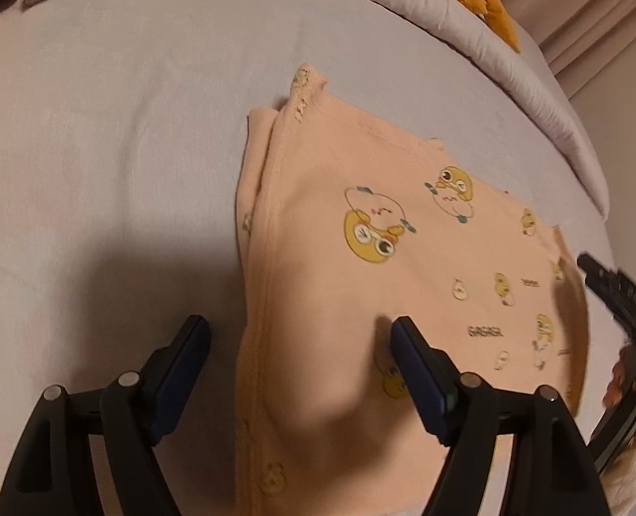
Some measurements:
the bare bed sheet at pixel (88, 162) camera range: 0.104 m
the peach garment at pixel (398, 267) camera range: 0.140 m
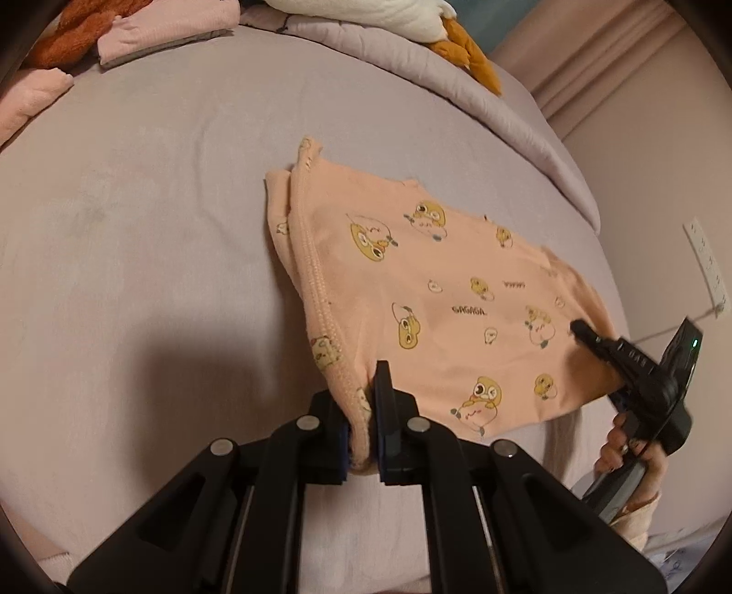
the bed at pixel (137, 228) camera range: 0.134 m
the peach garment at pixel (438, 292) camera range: 0.212 m
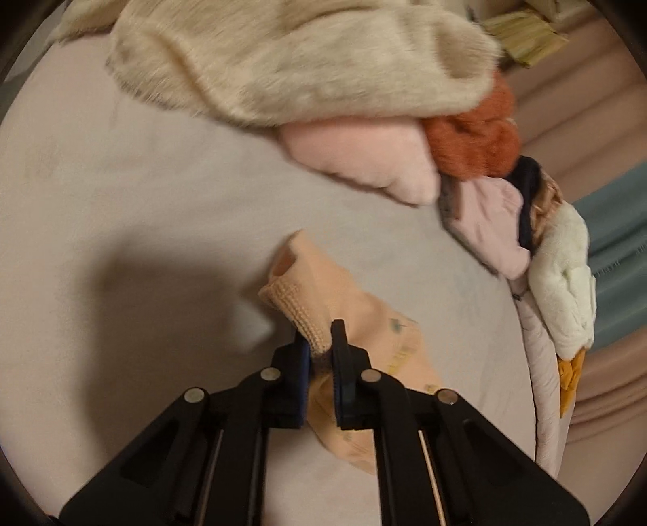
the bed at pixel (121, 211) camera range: 0.105 m
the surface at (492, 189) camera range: 0.388 m
